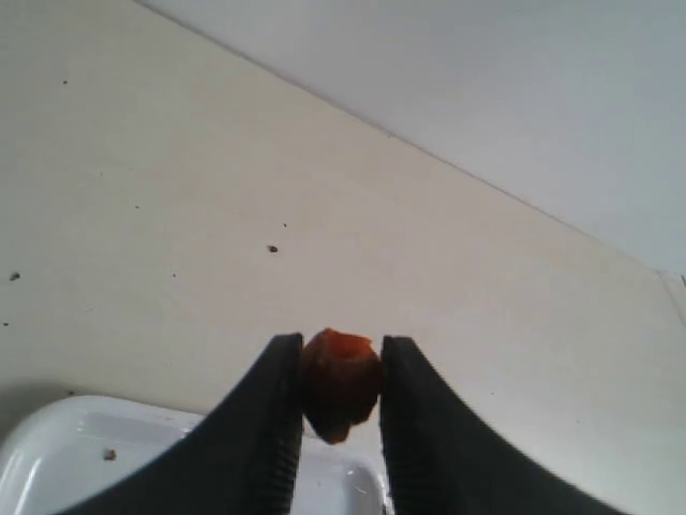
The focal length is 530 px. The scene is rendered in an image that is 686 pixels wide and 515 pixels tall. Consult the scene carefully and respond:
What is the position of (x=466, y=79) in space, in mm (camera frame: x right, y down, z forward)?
(76, -93, 322)

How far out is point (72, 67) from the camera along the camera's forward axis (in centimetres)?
25.7

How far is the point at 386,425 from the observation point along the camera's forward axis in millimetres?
111

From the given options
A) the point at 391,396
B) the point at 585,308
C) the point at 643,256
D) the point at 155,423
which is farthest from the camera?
the point at 643,256

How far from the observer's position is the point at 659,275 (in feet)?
1.943

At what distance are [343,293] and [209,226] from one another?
0.092m

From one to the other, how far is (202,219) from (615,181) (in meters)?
0.323

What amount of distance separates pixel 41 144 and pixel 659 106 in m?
0.344

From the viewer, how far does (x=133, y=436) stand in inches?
9.14

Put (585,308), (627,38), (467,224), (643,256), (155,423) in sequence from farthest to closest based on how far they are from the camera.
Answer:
(643,256) → (585,308) → (467,224) → (627,38) → (155,423)

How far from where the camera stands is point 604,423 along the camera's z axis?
460mm

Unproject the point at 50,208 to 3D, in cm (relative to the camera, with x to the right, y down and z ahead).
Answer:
(-12.9, -1.1, 23.7)

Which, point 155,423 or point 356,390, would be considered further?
point 155,423

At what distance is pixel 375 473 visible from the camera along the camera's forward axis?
0.301 metres

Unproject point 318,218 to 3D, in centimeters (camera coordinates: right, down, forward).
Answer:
(-1.4, -0.9, 32.5)

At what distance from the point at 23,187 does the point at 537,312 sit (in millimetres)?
376

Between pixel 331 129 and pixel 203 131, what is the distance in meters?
0.092

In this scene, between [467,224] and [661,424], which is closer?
[467,224]

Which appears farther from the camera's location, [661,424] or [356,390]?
[661,424]

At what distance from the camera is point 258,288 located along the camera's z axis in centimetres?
28.9

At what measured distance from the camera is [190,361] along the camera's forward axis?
0.845ft

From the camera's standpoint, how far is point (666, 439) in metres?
0.519

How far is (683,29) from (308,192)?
0.704ft
